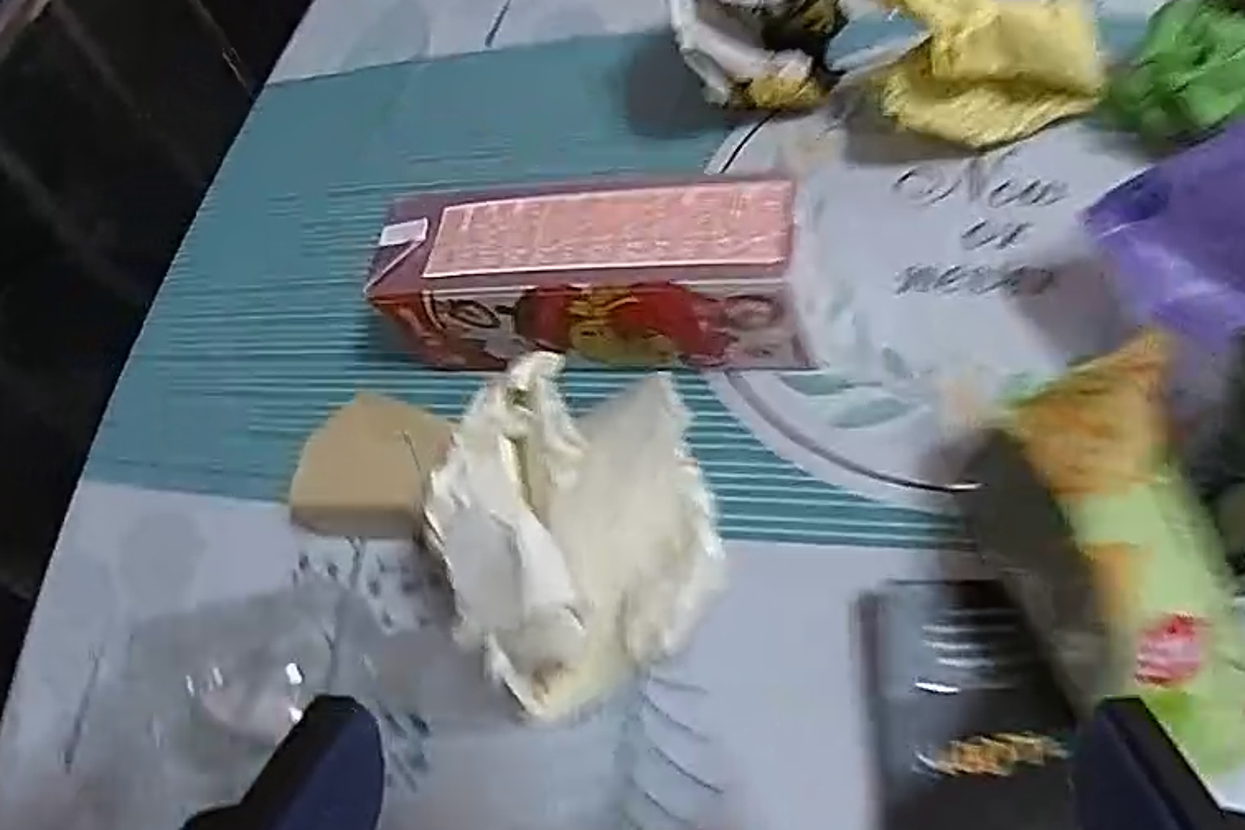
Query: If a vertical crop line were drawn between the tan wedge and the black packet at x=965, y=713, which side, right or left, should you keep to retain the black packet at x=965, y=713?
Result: right
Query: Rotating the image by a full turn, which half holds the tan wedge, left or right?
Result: left
